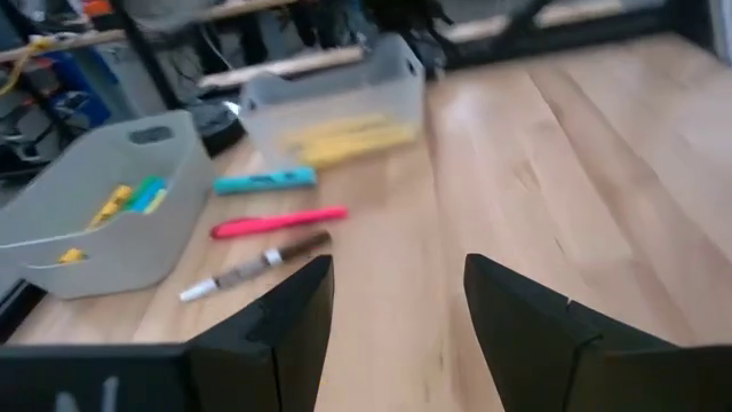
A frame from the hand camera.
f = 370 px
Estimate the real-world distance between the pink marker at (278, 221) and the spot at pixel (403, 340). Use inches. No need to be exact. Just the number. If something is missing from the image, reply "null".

7

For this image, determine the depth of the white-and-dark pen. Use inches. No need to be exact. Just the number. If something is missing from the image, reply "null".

13

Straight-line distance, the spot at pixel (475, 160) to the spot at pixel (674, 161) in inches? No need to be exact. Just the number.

7

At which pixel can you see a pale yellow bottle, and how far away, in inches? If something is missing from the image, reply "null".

null

